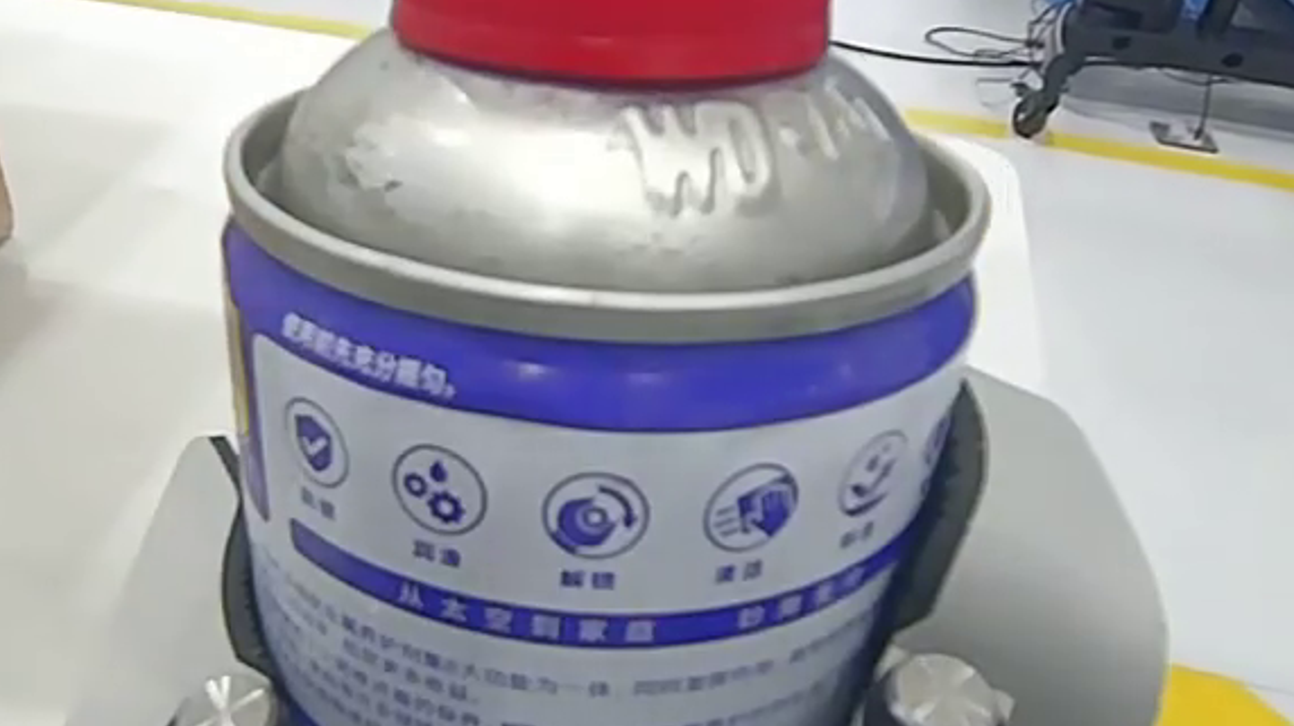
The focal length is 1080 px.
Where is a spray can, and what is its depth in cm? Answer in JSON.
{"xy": [600, 288], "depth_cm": 6.9}
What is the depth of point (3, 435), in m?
0.31
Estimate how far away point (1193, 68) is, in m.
2.21
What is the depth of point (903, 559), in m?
0.09
